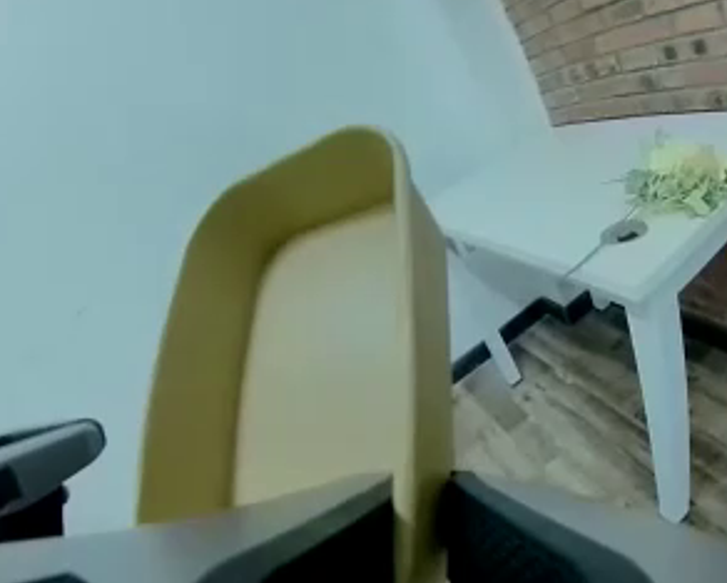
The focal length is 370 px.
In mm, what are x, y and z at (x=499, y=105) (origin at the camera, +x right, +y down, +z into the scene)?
(411, -598, 1073)

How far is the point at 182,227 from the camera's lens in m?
1.15

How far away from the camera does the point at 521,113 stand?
108.7 centimetres

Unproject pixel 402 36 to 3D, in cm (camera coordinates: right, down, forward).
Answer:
(9.1, -79.7, 104.9)

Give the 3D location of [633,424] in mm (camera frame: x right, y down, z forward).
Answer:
(774, 398, 882)

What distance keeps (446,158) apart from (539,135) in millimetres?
318

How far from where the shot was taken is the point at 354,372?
0.15m

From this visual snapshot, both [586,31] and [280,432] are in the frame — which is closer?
[280,432]

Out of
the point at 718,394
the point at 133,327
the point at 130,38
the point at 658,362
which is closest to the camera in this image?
the point at 658,362

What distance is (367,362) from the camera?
14.6 centimetres

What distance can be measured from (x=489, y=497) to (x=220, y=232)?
153 millimetres

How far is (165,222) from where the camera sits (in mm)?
1144

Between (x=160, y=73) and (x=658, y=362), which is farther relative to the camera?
(x=160, y=73)

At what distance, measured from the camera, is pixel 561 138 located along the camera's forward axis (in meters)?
0.95

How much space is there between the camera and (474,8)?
0.97 metres

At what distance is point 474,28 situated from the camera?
989 mm

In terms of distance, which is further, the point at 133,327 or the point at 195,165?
the point at 133,327

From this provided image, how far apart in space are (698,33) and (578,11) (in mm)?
339

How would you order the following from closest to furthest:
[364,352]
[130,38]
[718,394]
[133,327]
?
[364,352], [718,394], [130,38], [133,327]

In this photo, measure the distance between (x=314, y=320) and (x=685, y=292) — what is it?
49.64 inches

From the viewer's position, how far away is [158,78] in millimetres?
1017

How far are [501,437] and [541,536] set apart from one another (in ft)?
4.12

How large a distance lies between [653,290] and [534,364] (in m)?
1.07
